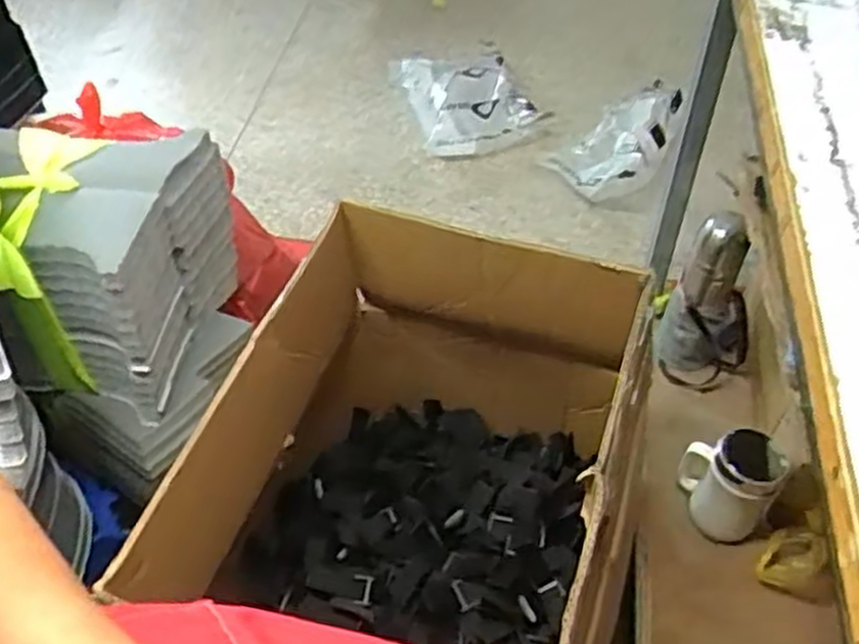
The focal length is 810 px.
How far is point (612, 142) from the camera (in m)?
1.613
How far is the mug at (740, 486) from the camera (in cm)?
94.8
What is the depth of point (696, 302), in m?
0.993
